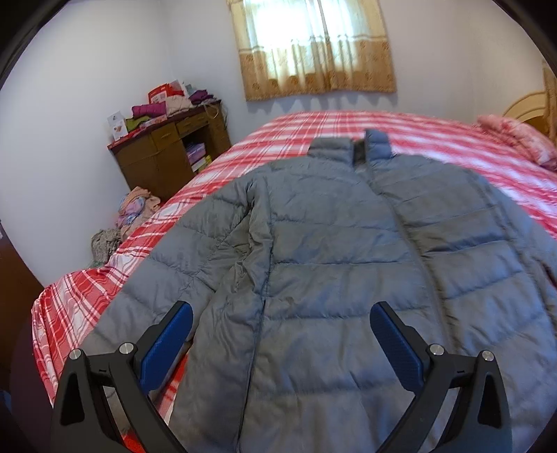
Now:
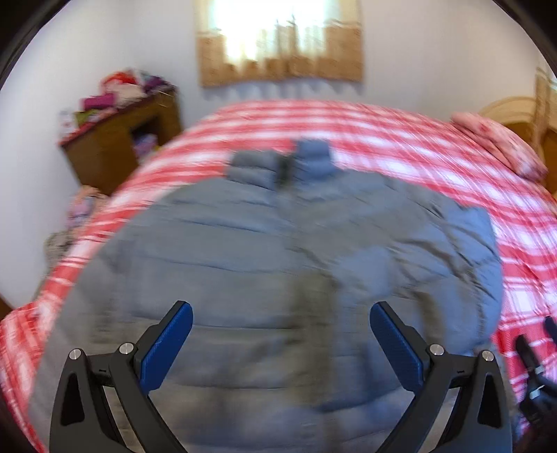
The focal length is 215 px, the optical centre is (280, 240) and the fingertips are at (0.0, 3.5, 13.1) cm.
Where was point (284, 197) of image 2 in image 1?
[360, 169]
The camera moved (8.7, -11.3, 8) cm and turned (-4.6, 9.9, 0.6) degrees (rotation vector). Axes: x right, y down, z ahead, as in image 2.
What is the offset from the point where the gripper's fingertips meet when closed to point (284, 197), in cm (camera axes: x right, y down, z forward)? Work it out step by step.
Match in image 1: (360, 169)
Lens distortion: too large to triangulate
Estimated depth ≈ 34.0 cm
Right of the camera = (x - centre x) * depth / focal length = (284 - 280) * 34.0 / 215 = 0.6 cm
Down from the camera = (y - centre y) * depth / focal length = (197 - 240) * 34.0 / 215 = -6.8 cm
Offset = (right, down, depth) - fingertips = (0.6, -6.8, 34.0) - (0.0, 3.5, 13.1) = (0.6, -10.3, 20.9) cm
Between the fingers? no
